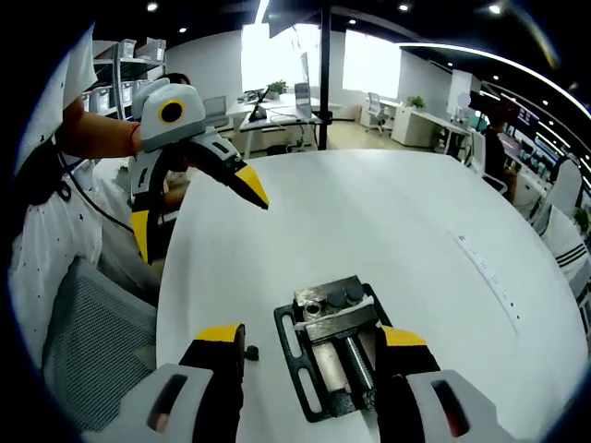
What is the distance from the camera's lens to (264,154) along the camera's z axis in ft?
8.155

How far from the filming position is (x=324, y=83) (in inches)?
25.03

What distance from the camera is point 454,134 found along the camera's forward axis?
2.548 metres

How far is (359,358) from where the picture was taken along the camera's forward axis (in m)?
0.164

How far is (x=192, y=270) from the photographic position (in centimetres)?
28.2

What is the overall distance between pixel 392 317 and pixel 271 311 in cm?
16.6

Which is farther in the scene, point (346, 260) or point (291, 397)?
point (346, 260)

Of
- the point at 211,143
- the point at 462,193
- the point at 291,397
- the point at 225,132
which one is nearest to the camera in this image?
the point at 291,397

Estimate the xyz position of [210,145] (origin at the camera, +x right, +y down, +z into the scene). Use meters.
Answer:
(-0.108, -0.102, 0.190)

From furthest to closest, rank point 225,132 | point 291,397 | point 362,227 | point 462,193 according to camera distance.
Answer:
point 225,132 → point 462,193 → point 362,227 → point 291,397

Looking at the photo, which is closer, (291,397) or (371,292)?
(291,397)

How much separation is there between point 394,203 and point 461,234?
18.7cm

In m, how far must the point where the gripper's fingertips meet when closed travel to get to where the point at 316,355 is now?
0.084

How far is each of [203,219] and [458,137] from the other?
14.134 ft

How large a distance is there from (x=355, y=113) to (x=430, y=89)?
2513 mm

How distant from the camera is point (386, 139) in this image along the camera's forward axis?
3.326 meters

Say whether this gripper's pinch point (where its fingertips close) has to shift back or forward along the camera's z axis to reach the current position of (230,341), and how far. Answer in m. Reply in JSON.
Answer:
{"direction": "back", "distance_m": 0.044}

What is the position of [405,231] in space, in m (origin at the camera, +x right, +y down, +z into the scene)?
(0.205, -0.005, 0.358)

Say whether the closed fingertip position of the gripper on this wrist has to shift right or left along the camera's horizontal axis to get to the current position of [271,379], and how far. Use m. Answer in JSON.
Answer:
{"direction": "left", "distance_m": 0.042}

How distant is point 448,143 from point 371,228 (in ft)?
12.087

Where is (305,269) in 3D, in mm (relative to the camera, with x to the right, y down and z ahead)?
(2, 55, 292)

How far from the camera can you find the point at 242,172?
0.659 feet

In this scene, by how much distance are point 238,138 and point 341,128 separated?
2.125 metres

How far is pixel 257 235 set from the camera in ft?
1.126

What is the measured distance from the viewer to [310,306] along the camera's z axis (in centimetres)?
19.9

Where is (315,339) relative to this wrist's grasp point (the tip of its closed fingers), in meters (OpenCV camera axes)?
(0.007, 0.045, 0.052)
